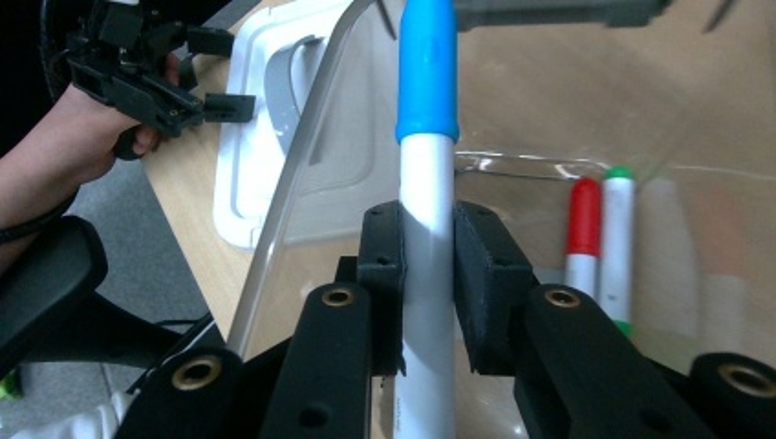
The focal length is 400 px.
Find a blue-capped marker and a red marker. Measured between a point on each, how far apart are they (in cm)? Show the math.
Blue-capped marker: pixel (427, 127), depth ≈ 10.7 cm
Red marker: pixel (582, 242), depth ≈ 21.7 cm
Offset in the image plane ≈ 10.3 cm
Depth offset = 21.7 - 10.7 = 11.0 cm
Straight-line distance = sqrt(offset in the image plane^2 + depth offset^2) = sqrt(10.3^2 + 11.0^2) = 15.1 cm
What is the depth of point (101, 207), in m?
1.294
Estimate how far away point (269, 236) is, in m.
0.148
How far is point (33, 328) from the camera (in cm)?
33.4
